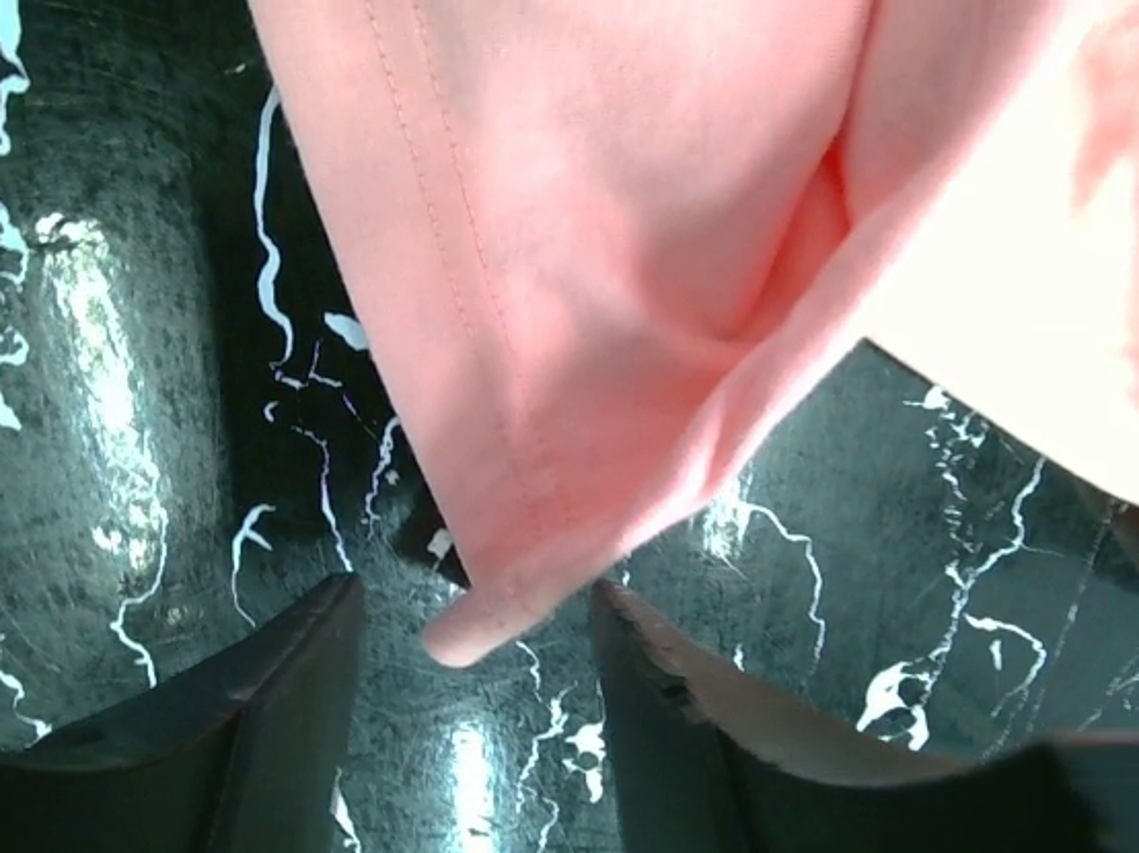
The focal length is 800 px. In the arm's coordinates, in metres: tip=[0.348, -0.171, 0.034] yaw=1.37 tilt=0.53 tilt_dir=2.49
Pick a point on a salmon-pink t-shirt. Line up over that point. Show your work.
Salmon-pink t-shirt: pixel (648, 270)
Going straight down, the gripper lands at: (475, 604)
Gap right in the picture ~ 0.033 m
Gap up in the picture ~ 0.059 m
Picture right, in the arm's axes = (cos(yaw), sin(yaw)) = (cos(1.37), sin(1.37)) = (0.199, 0.980)
Picture up, in the arm's axes = (-sin(yaw), cos(yaw)) = (-0.980, 0.199)
Move = gap right * picture right + gap up * picture up = 0.033 * (0.199, 0.980) + 0.059 * (-0.980, 0.199) = (-0.051, 0.044) m
Goal = tip + move = (0.348, -0.171) + (-0.051, 0.044) = (0.297, -0.127) m
Length of the move = sqrt((-0.051)**2 + 0.044**2) = 0.067 m
Already lined up (within 0.02 m)? 0.067 >= 0.02, so no
